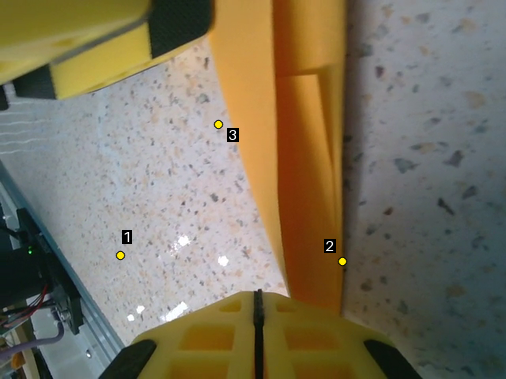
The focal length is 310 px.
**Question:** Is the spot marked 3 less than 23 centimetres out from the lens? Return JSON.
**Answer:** {"estimate": true}

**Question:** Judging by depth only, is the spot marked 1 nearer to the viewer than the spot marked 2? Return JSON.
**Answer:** {"estimate": false}

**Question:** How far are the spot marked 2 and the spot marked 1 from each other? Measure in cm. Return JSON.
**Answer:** {"estimate_cm": 17.2}

